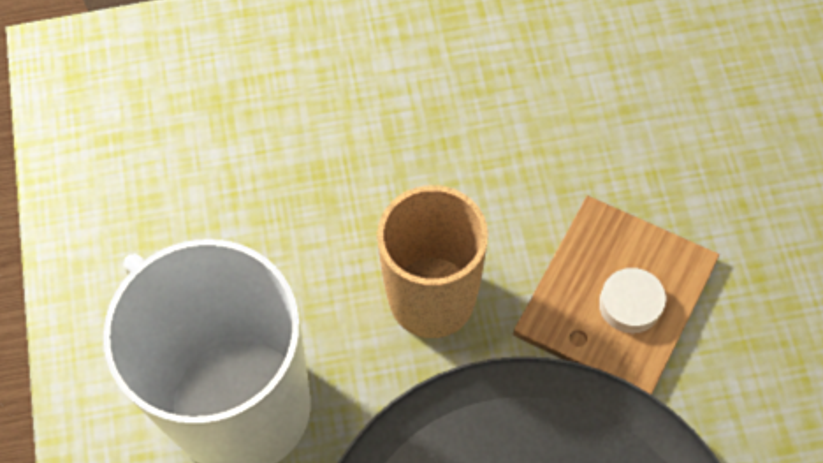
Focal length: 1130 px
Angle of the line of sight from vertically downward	27°
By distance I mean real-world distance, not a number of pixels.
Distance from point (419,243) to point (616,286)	11.6 centimetres
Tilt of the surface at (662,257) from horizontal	0°
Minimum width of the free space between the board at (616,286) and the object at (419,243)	2.7 centimetres
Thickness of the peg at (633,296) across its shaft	3.6 centimetres
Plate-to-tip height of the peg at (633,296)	1.2 centimetres
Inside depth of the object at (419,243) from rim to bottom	7.9 centimetres
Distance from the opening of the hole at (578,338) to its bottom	0.5 centimetres
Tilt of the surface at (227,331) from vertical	3°
